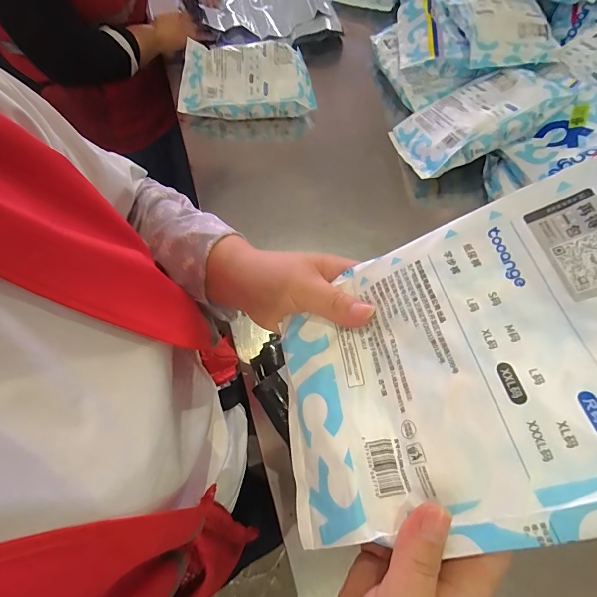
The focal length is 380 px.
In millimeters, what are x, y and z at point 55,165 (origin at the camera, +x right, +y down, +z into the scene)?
(-166, -91, 257)

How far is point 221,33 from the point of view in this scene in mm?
854

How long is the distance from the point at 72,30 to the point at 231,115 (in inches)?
13.42

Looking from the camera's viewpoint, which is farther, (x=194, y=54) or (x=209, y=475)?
(x=194, y=54)

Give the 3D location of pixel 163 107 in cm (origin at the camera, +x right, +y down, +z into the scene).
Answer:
(-34.2, -48.4, 95.3)

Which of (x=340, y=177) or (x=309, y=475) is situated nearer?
(x=309, y=475)

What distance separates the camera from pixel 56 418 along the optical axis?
0.22 m

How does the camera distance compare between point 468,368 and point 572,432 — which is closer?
point 572,432

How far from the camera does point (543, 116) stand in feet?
2.12

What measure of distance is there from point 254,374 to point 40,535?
39.2cm

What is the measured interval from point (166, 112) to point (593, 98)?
902 mm

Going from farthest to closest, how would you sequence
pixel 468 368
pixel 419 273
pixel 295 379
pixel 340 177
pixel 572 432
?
pixel 340 177 → pixel 295 379 → pixel 419 273 → pixel 468 368 → pixel 572 432

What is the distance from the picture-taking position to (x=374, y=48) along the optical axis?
0.88m

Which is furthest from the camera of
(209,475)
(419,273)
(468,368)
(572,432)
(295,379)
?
(209,475)

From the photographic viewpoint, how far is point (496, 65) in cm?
71.4

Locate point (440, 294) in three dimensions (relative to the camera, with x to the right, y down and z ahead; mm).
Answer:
(88, -3, 234)

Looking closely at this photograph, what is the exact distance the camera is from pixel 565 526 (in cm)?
17.2

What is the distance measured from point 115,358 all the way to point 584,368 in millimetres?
277

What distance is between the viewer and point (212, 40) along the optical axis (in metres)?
0.86

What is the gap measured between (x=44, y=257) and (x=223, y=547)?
0.42 meters

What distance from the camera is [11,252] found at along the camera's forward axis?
0.675ft

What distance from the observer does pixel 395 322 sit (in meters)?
0.25

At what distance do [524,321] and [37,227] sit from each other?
281 millimetres
